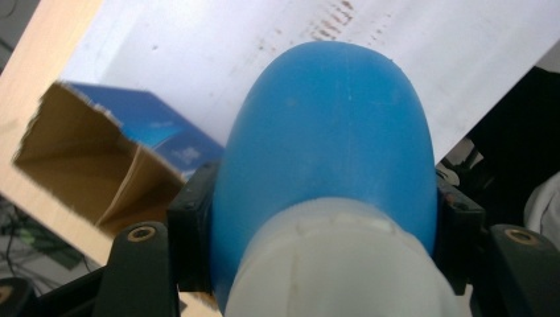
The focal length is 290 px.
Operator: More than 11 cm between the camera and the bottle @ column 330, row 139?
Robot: Nope.
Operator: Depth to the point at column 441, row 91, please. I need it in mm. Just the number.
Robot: 389
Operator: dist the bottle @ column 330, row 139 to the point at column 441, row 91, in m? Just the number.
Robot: 0.390
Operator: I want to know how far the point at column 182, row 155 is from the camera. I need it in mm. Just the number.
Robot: 302
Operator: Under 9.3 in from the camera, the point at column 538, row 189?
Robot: Nope.
